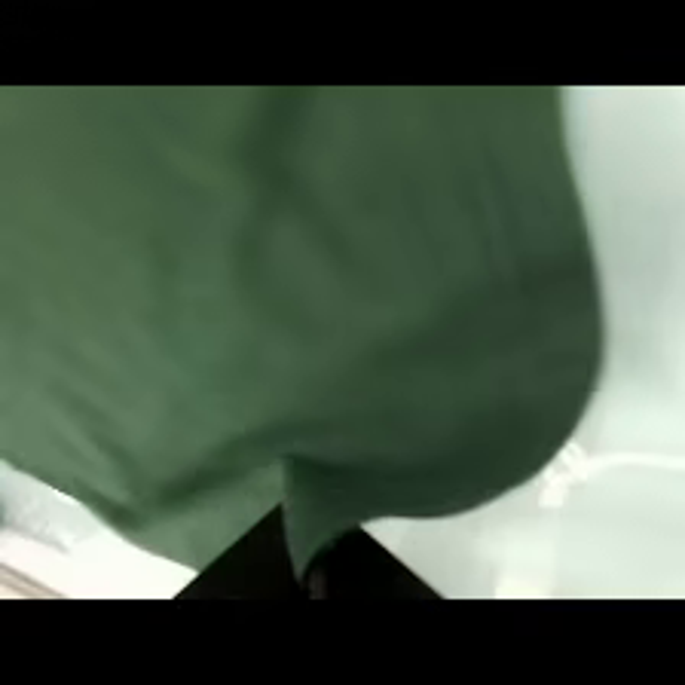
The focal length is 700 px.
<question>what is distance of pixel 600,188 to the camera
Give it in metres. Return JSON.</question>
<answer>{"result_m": 0.139}</answer>
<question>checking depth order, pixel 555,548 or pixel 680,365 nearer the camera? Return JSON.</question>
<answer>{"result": "pixel 680,365"}</answer>
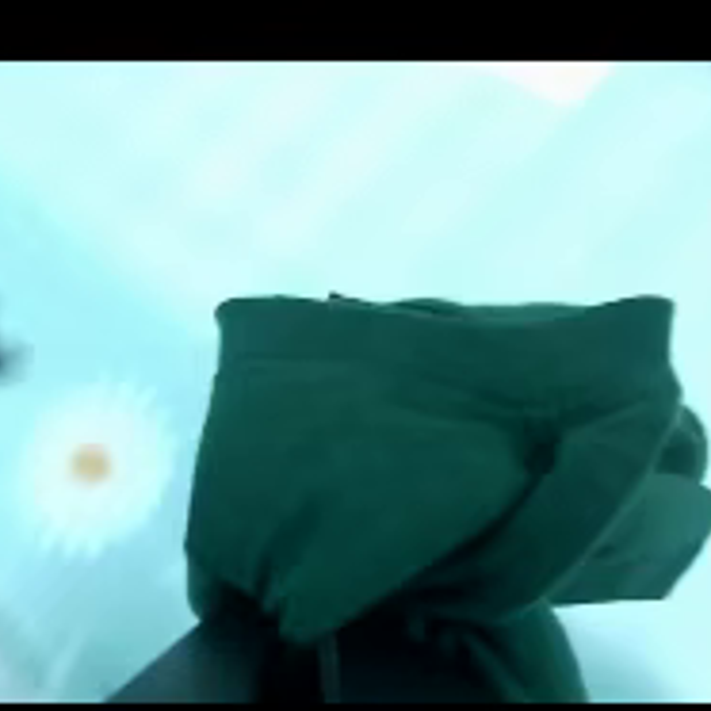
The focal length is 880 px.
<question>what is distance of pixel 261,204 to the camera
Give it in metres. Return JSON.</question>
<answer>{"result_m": 0.596}</answer>
